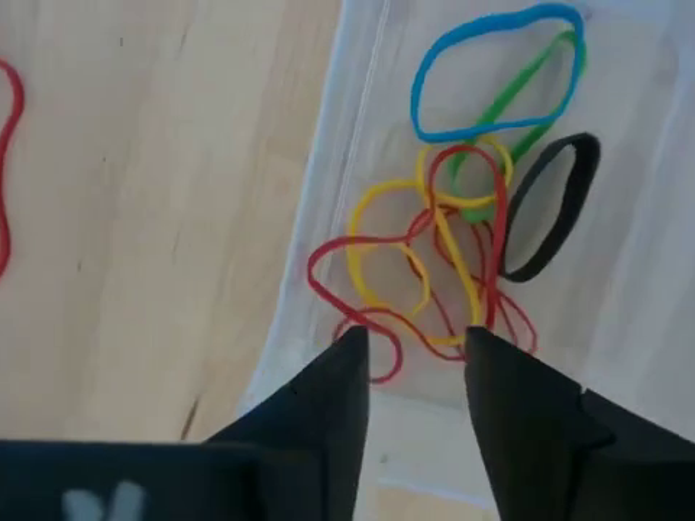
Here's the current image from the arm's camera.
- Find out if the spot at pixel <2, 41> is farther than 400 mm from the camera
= Nope.
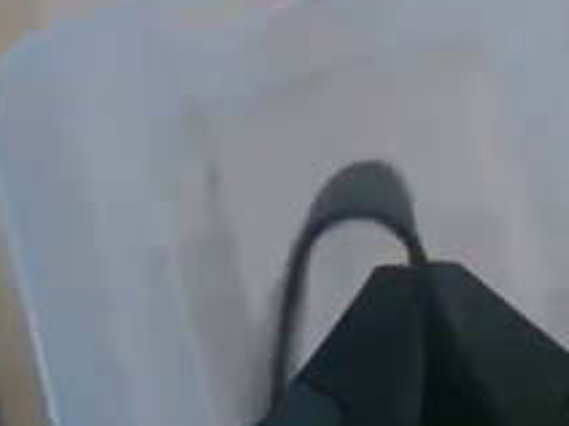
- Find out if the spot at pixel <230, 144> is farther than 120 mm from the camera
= Yep.
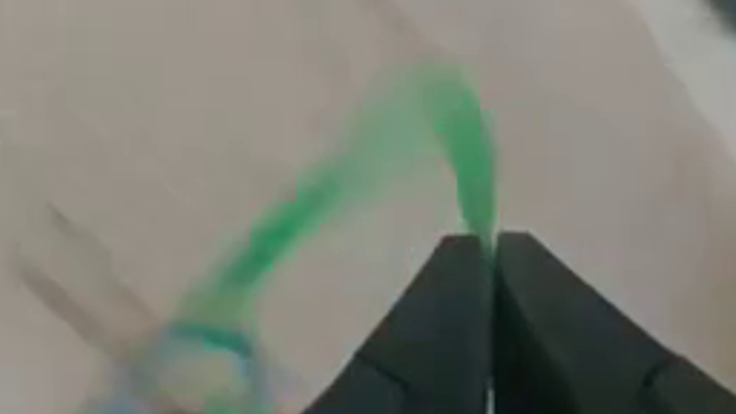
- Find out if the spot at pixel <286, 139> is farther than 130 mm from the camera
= Yep.
